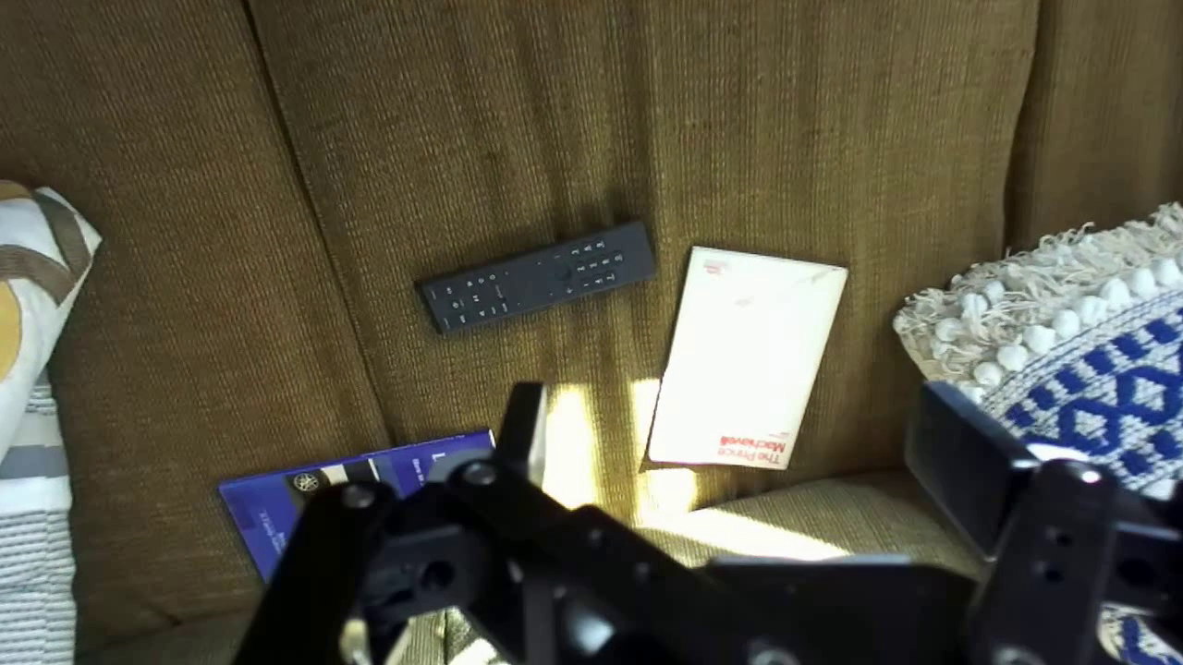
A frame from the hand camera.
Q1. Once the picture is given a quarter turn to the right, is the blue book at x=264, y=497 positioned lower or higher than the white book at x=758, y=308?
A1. higher

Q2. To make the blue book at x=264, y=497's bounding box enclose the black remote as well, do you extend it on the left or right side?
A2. right

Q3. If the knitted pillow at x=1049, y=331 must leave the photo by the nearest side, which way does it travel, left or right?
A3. right

